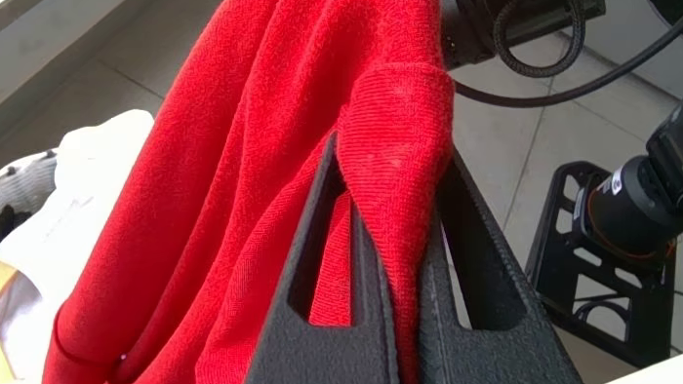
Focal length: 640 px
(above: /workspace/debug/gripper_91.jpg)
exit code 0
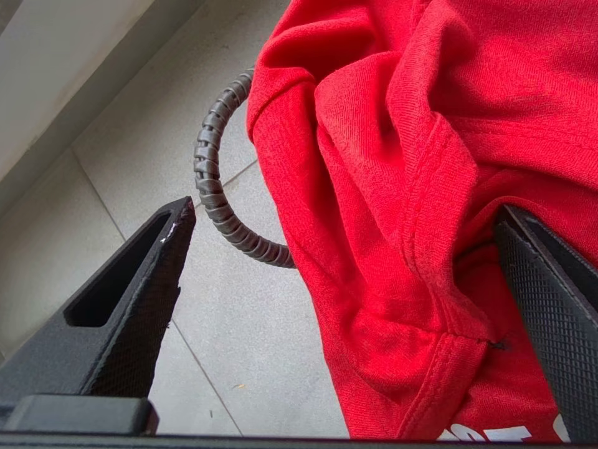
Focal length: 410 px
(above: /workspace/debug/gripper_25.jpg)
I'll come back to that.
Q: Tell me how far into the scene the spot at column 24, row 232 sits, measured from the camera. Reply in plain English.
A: The picture puts the spot at column 24, row 232 at a depth of 36.1 inches.
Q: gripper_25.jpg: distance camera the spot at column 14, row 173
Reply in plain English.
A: By my estimate, the spot at column 14, row 173 is 31.2 inches from the camera.
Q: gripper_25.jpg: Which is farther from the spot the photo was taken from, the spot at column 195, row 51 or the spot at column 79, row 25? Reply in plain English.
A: Ranking the spot at column 195, row 51 and the spot at column 79, row 25 by depth, the farther comes out as the spot at column 195, row 51.
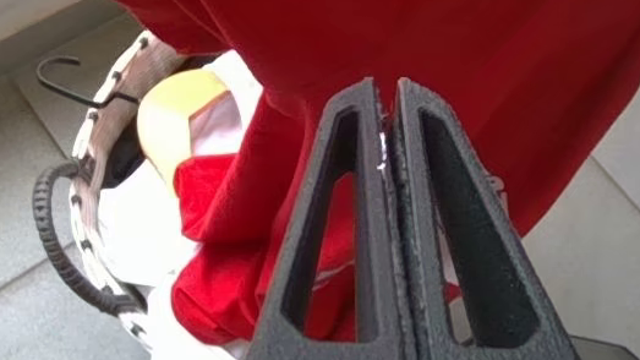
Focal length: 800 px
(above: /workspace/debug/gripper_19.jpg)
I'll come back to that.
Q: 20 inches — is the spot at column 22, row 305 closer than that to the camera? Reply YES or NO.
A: NO.
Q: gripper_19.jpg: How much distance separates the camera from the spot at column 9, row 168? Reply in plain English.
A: The spot at column 9, row 168 lies at roughly 39.1 inches from the camera.
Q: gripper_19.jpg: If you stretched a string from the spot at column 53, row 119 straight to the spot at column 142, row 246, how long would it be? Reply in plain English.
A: The straight-line distance between the spot at column 53, row 119 and the spot at column 142, row 246 is 17.5 inches.
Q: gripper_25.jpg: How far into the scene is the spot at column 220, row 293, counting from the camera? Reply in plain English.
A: Seen from the camera, the spot at column 220, row 293 lies at a depth of 29.2 inches.
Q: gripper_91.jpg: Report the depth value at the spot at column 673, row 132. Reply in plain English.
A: The picture puts the spot at column 673, row 132 at a depth of 22.5 inches.
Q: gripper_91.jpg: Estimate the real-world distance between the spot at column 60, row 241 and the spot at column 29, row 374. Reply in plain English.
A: In the real scene, the spot at column 60, row 241 and the spot at column 29, row 374 are separated by 5.1 inches, point to point.
